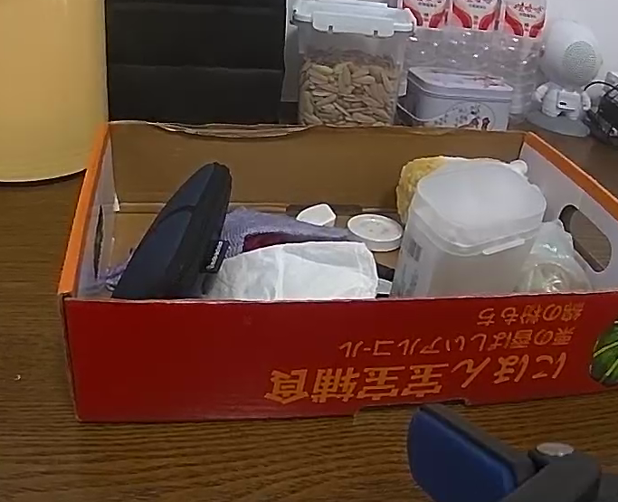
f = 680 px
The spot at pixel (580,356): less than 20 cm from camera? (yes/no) no
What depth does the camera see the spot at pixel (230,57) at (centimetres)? The spot at pixel (230,57) sits about 63.3 cm away.
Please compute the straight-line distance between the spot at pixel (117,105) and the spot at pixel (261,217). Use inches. Straight line: 10.1 in.
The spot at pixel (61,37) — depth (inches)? That's 18.9 in.
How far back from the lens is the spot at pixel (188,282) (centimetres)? 30.5 cm from the camera.
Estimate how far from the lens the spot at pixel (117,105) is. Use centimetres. Maybe 63.7 cm.
